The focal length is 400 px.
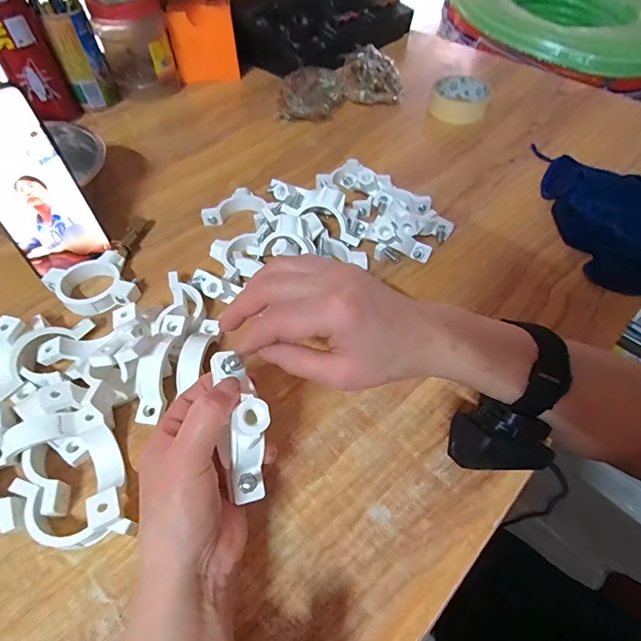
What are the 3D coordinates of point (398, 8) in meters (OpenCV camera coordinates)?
(0.146, -0.582, 0.739)

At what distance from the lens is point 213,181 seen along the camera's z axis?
1.614ft

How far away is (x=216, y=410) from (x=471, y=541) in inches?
7.59

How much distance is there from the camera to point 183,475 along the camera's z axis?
0.193 m

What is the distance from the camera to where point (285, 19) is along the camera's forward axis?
2.094ft

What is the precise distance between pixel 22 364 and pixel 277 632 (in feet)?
0.903

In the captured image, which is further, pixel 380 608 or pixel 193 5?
pixel 193 5

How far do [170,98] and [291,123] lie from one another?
22.8 centimetres

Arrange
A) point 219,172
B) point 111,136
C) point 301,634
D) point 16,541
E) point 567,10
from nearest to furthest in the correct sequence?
point 301,634
point 16,541
point 219,172
point 111,136
point 567,10

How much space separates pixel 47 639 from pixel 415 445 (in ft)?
0.849

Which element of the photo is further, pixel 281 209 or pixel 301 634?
pixel 281 209

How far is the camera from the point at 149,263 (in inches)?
16.31

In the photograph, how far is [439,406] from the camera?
318 millimetres

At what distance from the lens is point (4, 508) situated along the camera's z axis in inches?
10.12

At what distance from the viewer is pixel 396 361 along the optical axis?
226 mm

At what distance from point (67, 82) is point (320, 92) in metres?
0.359

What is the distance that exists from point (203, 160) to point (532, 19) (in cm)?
73.6

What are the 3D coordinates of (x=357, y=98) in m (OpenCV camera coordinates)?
(0.057, -0.336, 0.601)

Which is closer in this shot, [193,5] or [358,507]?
[358,507]

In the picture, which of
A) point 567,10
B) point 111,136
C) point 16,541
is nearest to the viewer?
point 16,541

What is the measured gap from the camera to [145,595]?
7.17 inches

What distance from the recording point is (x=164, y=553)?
0.187 meters

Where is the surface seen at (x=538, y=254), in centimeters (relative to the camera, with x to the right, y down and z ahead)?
(23.0, -6.9, 41.9)
